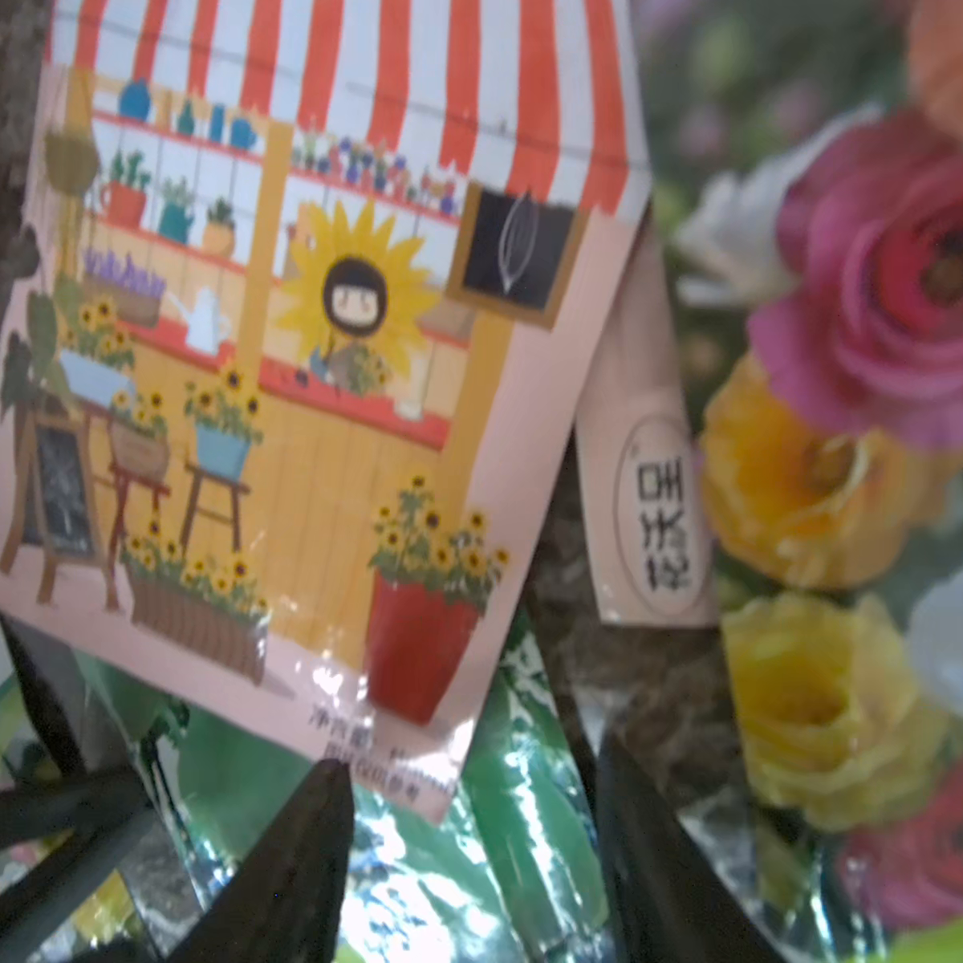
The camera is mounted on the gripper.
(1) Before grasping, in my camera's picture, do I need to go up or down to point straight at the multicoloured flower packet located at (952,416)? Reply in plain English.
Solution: Judging by the wrist camera, the tool tip reaches alignment with the multicoloured flower packet located at (952,416) by moving up.
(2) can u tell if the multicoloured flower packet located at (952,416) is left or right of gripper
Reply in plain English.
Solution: Relative to the end effector, the multicoloured flower packet located at (952,416) falls on the right.
